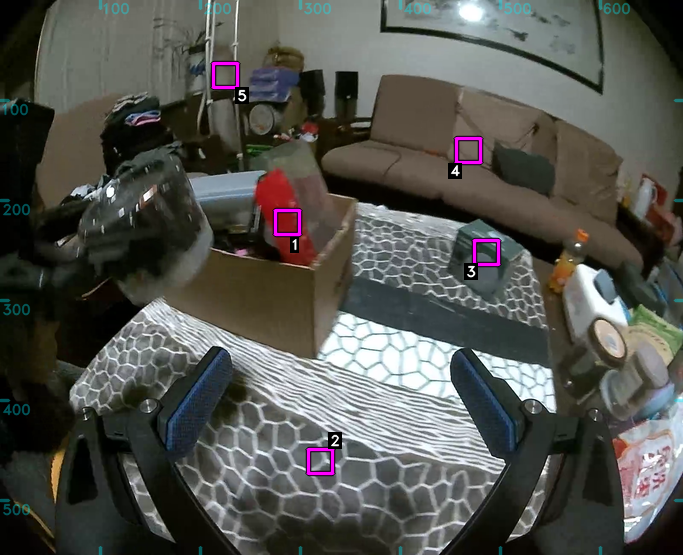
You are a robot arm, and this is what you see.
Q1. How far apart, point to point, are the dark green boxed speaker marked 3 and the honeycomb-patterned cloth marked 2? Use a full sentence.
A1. In the real scene, the dark green boxed speaker marked 3 and the honeycomb-patterned cloth marked 2 are separated by 0.402 m, point to point.

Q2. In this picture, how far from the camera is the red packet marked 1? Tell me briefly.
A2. The depth of the red packet marked 1 is 0.234 m.

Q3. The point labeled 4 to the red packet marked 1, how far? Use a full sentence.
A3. distance from the point labeled 4 to the red packet marked 1 is roughly 1.450 m

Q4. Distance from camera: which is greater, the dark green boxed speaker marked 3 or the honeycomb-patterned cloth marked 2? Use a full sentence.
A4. Of the pair the dark green boxed speaker marked 3 and the honeycomb-patterned cloth marked 2, the one farther out is the dark green boxed speaker.

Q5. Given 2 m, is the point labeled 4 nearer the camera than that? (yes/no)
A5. yes

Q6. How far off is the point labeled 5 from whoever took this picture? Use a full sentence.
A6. The point labeled 5 lies at roughly 1.295 m from the camera.

